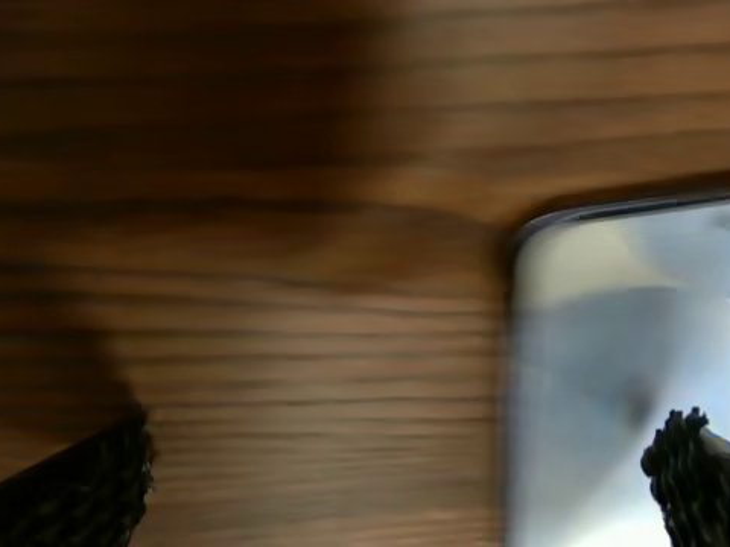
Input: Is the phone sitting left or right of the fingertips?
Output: Right.
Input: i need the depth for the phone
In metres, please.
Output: 0.098 m.
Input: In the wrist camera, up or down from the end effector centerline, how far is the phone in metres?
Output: Up by 0.025 m.
